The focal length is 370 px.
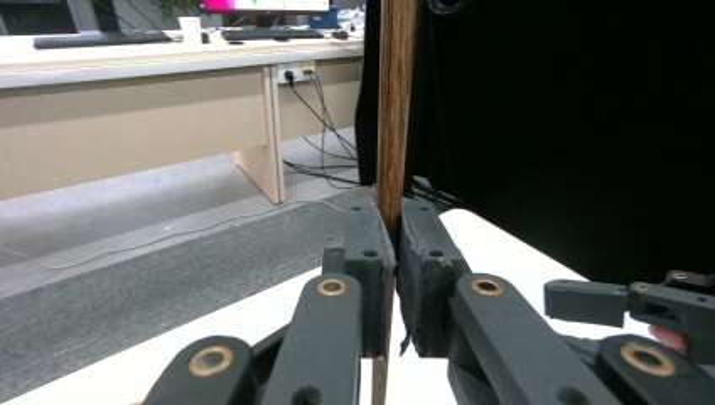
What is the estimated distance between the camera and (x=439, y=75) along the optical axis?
140.1 cm

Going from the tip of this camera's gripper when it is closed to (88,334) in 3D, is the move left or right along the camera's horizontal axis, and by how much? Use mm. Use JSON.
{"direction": "left", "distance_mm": 866}

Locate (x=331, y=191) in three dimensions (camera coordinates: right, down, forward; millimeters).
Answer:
(-136, -64, 1989)

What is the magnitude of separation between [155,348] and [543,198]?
1188mm

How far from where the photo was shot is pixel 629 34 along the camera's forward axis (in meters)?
0.906

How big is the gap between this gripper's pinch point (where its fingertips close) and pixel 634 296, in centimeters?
17.8

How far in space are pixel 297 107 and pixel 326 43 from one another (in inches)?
12.03

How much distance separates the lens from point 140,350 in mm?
388

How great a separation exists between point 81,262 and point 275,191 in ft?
2.765

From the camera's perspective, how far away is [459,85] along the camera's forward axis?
4.398 feet

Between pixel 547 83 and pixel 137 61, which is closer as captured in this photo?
pixel 547 83

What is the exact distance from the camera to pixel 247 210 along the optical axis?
180.6 cm

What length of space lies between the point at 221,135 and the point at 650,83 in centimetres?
143.7

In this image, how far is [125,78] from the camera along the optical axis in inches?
47.93

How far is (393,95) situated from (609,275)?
51.00 inches

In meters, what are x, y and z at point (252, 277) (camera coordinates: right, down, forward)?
(-0.401, 0.285, 1.402)

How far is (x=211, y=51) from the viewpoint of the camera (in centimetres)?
134.4

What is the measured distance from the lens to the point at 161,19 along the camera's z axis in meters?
3.829

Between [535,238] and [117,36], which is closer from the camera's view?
[535,238]

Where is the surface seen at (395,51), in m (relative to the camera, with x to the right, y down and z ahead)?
(0.009, -0.036, 0.086)

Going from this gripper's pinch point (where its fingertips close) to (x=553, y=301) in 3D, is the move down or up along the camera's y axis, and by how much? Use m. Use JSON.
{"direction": "down", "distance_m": 0.050}

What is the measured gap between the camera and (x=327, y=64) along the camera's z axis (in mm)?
1616

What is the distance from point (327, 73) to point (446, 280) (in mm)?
1676

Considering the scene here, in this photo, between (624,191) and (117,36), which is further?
(117,36)

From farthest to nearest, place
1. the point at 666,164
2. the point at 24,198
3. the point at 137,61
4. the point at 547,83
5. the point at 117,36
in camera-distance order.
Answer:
the point at 24,198
the point at 117,36
the point at 137,61
the point at 547,83
the point at 666,164

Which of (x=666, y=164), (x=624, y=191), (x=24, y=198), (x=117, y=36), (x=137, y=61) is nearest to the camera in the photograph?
(x=666, y=164)

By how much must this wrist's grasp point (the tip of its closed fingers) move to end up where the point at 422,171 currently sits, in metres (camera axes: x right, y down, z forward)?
(0.294, -0.155, 1.573)
